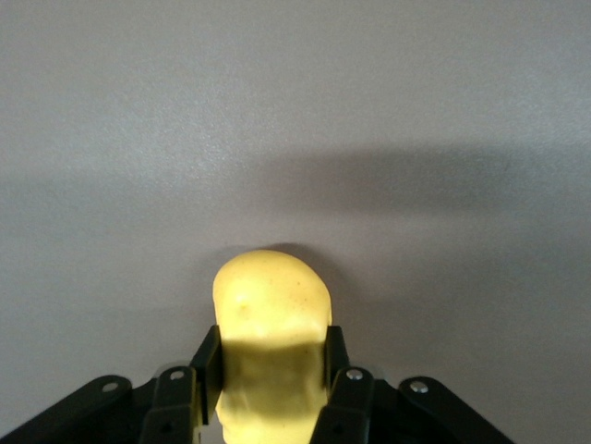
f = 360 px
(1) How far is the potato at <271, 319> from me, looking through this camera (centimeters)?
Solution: 13.9 cm
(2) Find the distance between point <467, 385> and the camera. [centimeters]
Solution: 18.3 cm
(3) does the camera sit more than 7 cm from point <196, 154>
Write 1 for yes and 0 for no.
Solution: 1
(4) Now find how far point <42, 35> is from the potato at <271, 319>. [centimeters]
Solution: 17.1 cm
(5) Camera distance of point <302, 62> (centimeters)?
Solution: 16.3 cm
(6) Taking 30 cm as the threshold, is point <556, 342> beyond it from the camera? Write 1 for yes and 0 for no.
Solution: 0
